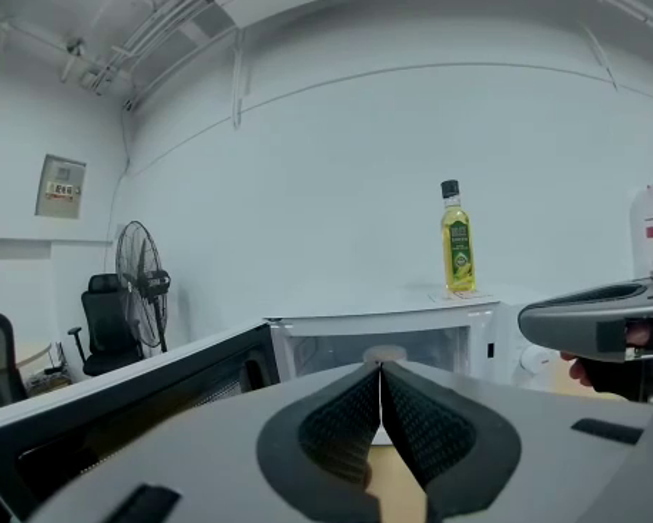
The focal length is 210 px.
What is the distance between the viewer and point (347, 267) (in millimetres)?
1016

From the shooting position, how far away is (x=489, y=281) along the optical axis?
778mm

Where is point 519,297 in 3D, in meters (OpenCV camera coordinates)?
(0.266, 0.053, 0.223)

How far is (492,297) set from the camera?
24.9 centimetres

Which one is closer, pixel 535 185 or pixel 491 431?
pixel 491 431

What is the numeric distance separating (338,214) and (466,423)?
1019mm

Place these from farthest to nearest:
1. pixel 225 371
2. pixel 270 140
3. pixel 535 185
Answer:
pixel 270 140
pixel 535 185
pixel 225 371

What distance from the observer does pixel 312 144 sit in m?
1.073

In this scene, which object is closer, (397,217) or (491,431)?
(491,431)

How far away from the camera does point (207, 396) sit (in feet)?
0.704

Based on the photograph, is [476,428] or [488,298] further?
[488,298]

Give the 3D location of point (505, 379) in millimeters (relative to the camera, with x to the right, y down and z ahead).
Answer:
(232, 166, 205)

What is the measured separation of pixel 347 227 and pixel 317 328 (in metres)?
0.758

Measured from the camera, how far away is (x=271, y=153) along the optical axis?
45.80 inches

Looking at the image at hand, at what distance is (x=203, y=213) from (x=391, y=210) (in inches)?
46.55

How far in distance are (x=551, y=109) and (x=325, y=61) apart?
53.06 inches

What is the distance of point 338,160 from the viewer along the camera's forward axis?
40.24 inches

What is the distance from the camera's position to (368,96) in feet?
3.166

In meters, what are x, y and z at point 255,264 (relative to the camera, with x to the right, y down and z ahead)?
(-0.391, 0.016, 1.204)

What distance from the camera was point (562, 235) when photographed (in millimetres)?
632

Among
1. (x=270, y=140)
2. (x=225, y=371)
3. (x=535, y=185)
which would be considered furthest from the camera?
(x=270, y=140)

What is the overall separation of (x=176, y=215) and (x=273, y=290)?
0.989 metres

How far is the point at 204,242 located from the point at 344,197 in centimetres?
95.0
